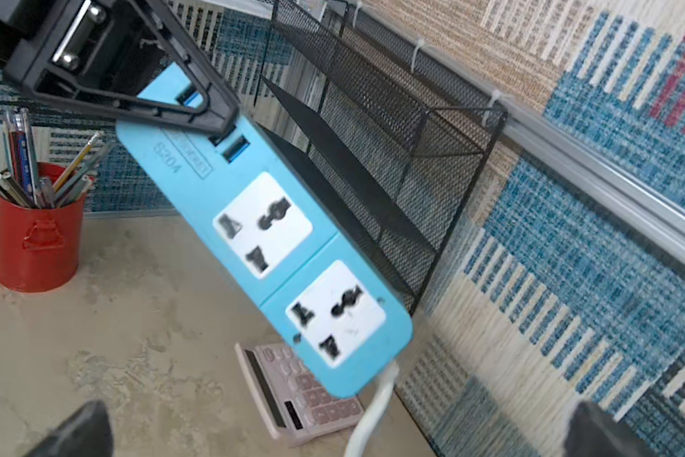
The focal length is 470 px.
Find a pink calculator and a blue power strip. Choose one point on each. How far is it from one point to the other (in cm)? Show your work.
Pink calculator: pixel (310, 401), depth ≈ 55.1 cm
Blue power strip: pixel (295, 248), depth ≈ 20.8 cm
Offset across the image ≈ 22.1 cm
Depth offset = 55.1 - 20.8 = 34.3 cm
Distance = √(offset across the image² + depth offset²) = √(22.1² + 34.3²) = 40.8 cm
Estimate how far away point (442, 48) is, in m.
0.602
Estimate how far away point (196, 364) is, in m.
0.563
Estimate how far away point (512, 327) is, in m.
0.532
